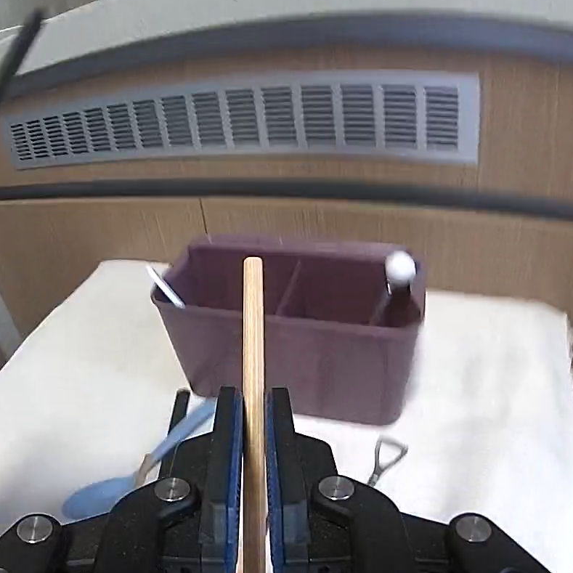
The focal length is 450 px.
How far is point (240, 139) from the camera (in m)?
0.42
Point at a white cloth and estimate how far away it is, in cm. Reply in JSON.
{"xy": [37, 373], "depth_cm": 41.7}
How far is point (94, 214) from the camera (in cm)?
55.9
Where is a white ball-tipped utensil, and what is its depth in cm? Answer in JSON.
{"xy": [400, 268], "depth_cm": 29.4}
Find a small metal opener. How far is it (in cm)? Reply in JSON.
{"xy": [382, 460], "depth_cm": 29.0}
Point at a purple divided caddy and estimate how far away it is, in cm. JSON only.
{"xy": [291, 366], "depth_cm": 30.0}
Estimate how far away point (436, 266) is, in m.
0.42
